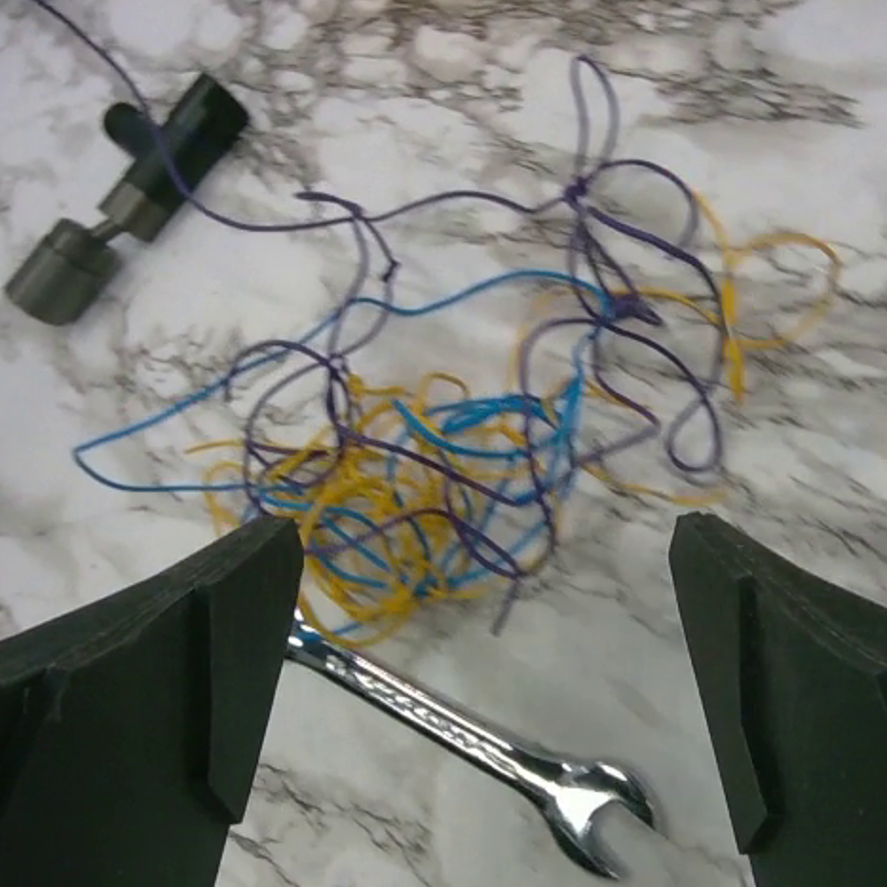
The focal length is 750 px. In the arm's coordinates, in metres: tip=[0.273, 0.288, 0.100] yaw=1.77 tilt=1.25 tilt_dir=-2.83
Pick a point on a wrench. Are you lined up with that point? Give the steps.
Wrench: pixel (570, 791)
Going straight down, the gripper lands at: (587, 592)
Gap right in the picture: about -0.007 m
Gap up in the picture: about -0.055 m
Picture right, in the arm's axes = (cos(yaw), sin(yaw)) = (cos(1.77), sin(1.77)) = (-0.198, 0.980)
Picture up, in the arm's axes = (-sin(yaw), cos(yaw)) = (-0.980, -0.198)
Move = gap right * picture right + gap up * picture up = -0.007 * (-0.198, 0.980) + (-0.055) * (-0.980, -0.198) = (0.055, 0.004) m
Goal = tip + move = (0.273, 0.288) + (0.055, 0.004) = (0.328, 0.292) m
Length of the move = sqrt(0.055^2 + 0.004^2) = 0.055 m
Lined up (within 0.02 m)? 0.055 >= 0.02, so no
